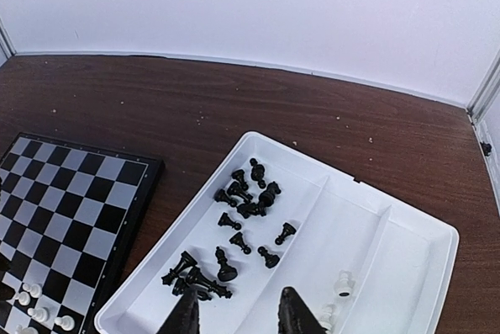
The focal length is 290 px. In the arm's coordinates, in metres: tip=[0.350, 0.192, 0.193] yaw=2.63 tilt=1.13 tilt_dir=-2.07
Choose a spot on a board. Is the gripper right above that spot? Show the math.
Board: pixel (65, 218)
Spot straight below the gripper: (247, 333)
Offset right in the image ≈ -0.211 m
Offset up in the image ≈ 0.110 m
Image right, in the arm's axes = (cos(yaw), sin(yaw)) = (cos(2.63), sin(2.63)) = (-0.872, 0.490)
Image up, in the arm's axes = (-sin(yaw), cos(yaw)) = (-0.490, -0.872)
Move = offset right × image right + offset up × image up = -0.211 × (-0.872, 0.490) + 0.110 × (-0.490, -0.872) = (0.130, -0.199) m
Goal = tip + move = (0.350, 0.192) + (0.130, -0.199) = (0.480, -0.007) m
Length of the move = √(0.130² + (-0.199)²) = 0.238 m
Lined up (within 0.02 m)? 0.238 ≥ 0.02, so no
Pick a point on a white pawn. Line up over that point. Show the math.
White pawn: pixel (65, 322)
Spot straight below the gripper: (247, 333)
Offset right in the image ≈ -0.179 m
Offset up in the image ≈ -0.010 m, after correcting for the viewing angle (in raw pixels, the point is above the landing spot)
Image right, in the arm's axes = (cos(yaw), sin(yaw)) = (cos(2.63), sin(2.63)) = (-0.872, 0.490)
Image up, in the arm's axes = (-sin(yaw), cos(yaw)) = (-0.490, -0.872)
Move = offset right × image right + offset up × image up = -0.179 × (-0.872, 0.490) + (-0.010) × (-0.490, -0.872) = (0.161, -0.079) m
Goal = tip + move = (0.350, 0.192) + (0.161, -0.079) = (0.511, 0.113) m
Length of the move = √(0.161² + (-0.079)²) = 0.179 m
Lined up before moving (within 0.02 m)? 0.179 ≥ 0.02, so no
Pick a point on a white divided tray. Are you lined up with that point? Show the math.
White divided tray: pixel (397, 251)
Spot straight below the gripper: (247, 333)
Offset right in the image ≈ 0.170 m
Offset up in the image ≈ 0.069 m
Image right, in the arm's axes = (cos(yaw), sin(yaw)) = (cos(2.63), sin(2.63)) = (-0.872, 0.490)
Image up, in the arm's axes = (-sin(yaw), cos(yaw)) = (-0.490, -0.872)
Move = offset right × image right + offset up × image up = 0.170 × (-0.872, 0.490) + 0.069 × (-0.490, -0.872) = (-0.182, 0.023) m
Goal = tip + move = (0.350, 0.192) + (-0.182, 0.023) = (0.168, 0.215) m
Length of the move = √((-0.182)² + 0.023²) = 0.183 m
Lined up (within 0.02 m)? 0.183 ≥ 0.02, so no
